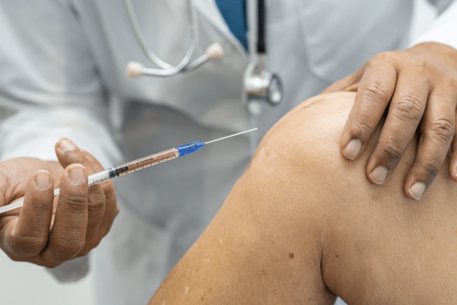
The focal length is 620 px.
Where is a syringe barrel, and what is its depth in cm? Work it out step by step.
Position in the image: (142, 162)
Opposite edges: (99, 181), (178, 151)
Apparent size = √((178 - 99)² + (181 - 151)²) = 85 px
True size ≈ 5.8 cm
Distance from the camera = focal length · true size / apparent size = 620 · 5.8 / 85 = 42.3 cm
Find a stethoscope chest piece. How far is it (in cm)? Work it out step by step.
Position in the image: (260, 87)
Opposite edges: (259, 55), (260, 113)
Apparent size = √((260 - 259)² + (113 - 55)²) = 58 px
True size ≈ 4.5 cm
Distance from the camera = focal length · true size / apparent size = 620 · 4.5 / 58 = 48.1 cm
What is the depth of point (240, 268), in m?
0.36
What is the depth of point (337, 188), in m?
0.35
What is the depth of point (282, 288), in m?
0.36
